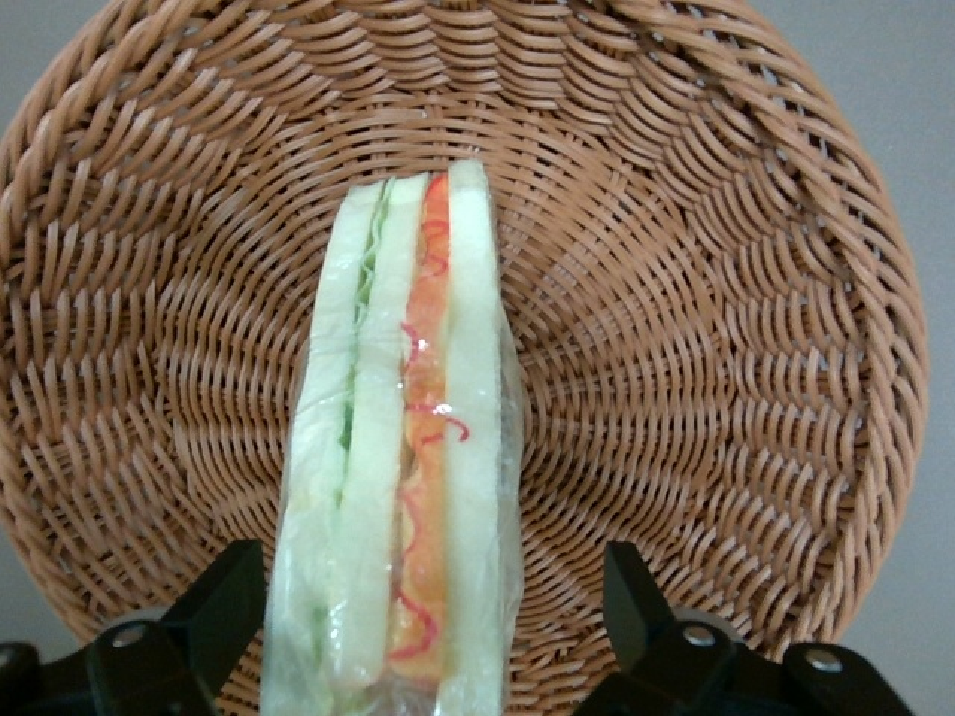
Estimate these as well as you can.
1. Where the reddish-brown wicker basket at (716, 299) is the reference, is the sandwich at (403, 448) right or left of it in the photo?
Left.
2. In this wrist-camera image, is the sandwich at (403, 448) farther from the camera than the reddish-brown wicker basket at (716, 299) or closer to it?
Closer.
3. To reach the sandwich at (403, 448), which vertical direction in the picture must the reddish-brown wicker basket at (716, 299) travel?
Down.
